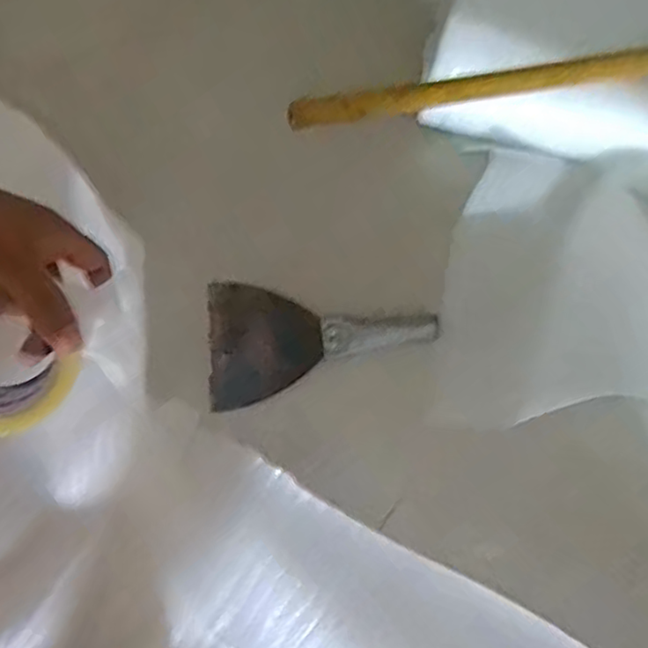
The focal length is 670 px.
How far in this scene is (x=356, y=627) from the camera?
488 mm

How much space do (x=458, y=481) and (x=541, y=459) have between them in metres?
0.07

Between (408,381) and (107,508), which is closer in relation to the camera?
(107,508)

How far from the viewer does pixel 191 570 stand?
0.50 meters

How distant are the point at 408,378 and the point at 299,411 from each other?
0.10 meters

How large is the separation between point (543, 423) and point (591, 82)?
0.29 metres

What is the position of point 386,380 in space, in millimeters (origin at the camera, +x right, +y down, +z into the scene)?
(57, 51, 602)

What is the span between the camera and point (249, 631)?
496 mm

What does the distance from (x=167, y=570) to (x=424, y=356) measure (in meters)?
0.28

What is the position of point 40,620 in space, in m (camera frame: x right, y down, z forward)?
(-0.227, 0.238, 0.536)

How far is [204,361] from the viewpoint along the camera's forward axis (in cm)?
60.7

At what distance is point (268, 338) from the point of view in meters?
0.62

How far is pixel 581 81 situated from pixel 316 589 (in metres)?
0.46

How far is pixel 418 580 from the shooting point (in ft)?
1.62

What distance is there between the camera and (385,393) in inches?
23.63

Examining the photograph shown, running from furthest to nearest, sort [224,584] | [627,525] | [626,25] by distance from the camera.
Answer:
[626,25] → [627,525] → [224,584]

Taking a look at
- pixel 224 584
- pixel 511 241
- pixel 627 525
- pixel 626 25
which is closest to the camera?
pixel 224 584

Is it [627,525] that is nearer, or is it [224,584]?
[224,584]

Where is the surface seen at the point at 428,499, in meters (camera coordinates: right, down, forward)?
(0.092, 0.154, 0.587)

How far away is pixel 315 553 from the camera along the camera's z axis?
1.579ft

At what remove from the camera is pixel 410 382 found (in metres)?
0.60

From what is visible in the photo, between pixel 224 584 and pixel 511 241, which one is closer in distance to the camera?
pixel 224 584

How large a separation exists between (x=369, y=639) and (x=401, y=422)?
7.17 inches
